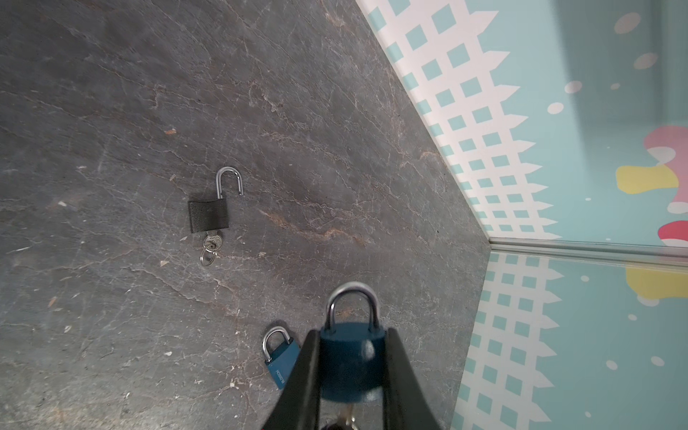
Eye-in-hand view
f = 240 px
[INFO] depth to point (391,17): 41.4 cm
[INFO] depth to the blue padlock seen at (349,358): 7.9 cm
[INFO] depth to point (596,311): 53.0 cm
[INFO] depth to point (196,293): 23.1 cm
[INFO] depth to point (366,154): 38.6 cm
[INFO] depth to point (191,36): 23.4 cm
